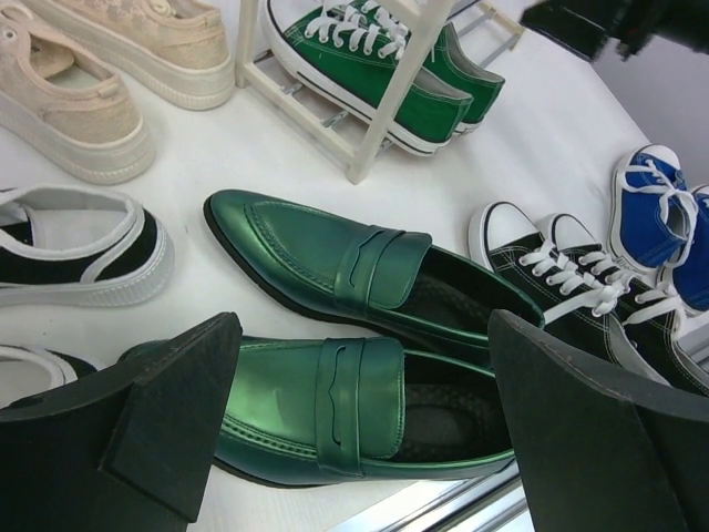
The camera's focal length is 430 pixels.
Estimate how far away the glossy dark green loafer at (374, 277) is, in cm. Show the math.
Real size ≈ 27.7 cm
Opposite edges: (212, 231), (541, 325)
Size in pixels = sqrt((541 - 212)^2 + (325 - 231)^2) = 342 px
Distance from the camera = focal length * real size / size in pixels = 430 * 27.7 / 342 = 34.8 cm
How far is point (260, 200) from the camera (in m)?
0.367
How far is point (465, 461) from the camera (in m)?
0.280
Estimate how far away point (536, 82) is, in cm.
68.8
